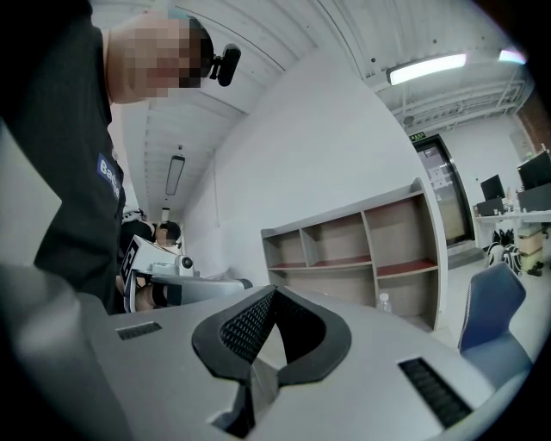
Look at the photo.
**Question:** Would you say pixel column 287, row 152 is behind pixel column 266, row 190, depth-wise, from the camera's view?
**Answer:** No.

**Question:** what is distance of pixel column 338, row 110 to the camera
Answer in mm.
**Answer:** 599

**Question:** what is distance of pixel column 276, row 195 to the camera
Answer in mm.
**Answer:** 932

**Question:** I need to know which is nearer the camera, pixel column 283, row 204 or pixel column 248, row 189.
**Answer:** pixel column 283, row 204

